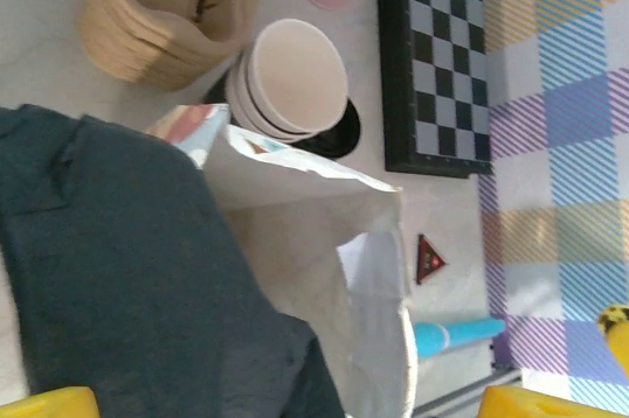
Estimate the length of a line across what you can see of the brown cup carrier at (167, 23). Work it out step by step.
Real span ≈ 13.4 cm
Opposite edges: (78, 23), (253, 23)
Apparent span = 253 - 78 = 175 px
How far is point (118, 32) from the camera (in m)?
0.314
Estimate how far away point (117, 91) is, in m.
0.415
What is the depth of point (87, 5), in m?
0.332
